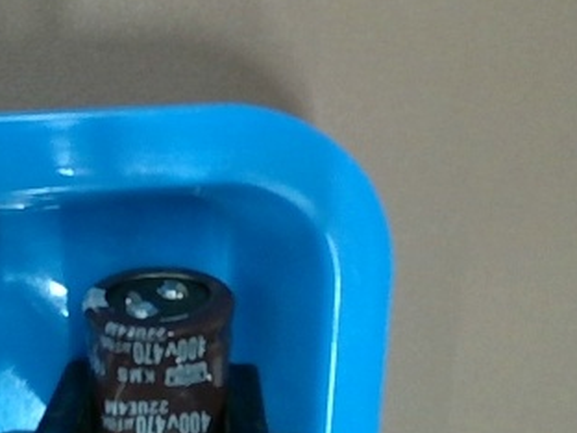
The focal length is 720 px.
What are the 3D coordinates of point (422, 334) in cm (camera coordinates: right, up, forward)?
(3.4, -3.0, 19.3)

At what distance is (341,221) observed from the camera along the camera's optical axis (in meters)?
0.13

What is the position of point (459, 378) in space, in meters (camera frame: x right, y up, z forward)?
(0.046, -0.043, 0.204)

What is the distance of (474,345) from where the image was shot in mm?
202

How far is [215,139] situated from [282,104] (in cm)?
4.3

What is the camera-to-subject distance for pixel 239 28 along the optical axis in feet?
0.48

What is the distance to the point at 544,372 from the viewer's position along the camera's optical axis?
0.711 ft

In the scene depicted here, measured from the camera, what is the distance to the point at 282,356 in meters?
0.15

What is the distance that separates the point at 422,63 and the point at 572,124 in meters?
0.05

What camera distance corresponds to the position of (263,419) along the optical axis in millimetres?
142

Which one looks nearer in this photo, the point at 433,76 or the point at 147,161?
the point at 147,161

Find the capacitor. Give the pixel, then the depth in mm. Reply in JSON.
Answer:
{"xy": [158, 426], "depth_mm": 133}

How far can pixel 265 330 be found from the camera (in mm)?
156

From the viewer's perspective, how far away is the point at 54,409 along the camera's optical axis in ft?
0.46

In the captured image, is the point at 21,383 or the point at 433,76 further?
the point at 433,76

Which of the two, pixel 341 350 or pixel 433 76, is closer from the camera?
pixel 341 350

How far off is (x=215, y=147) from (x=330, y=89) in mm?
51
